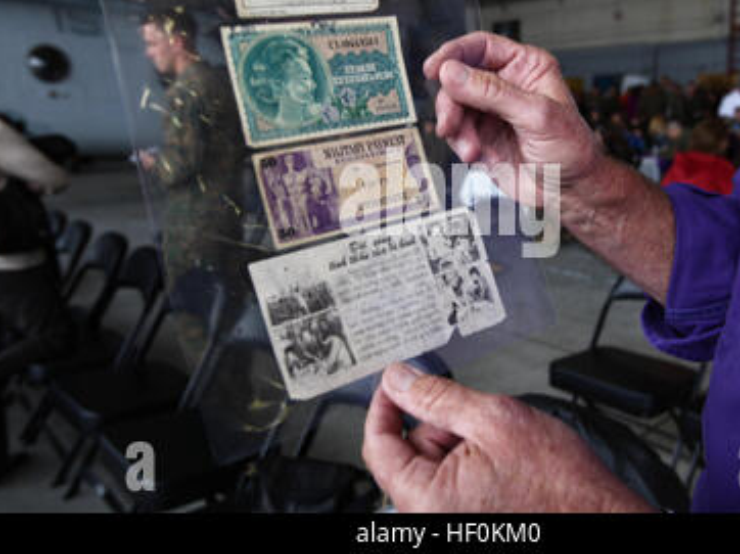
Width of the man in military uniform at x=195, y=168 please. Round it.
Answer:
around 0.4 m
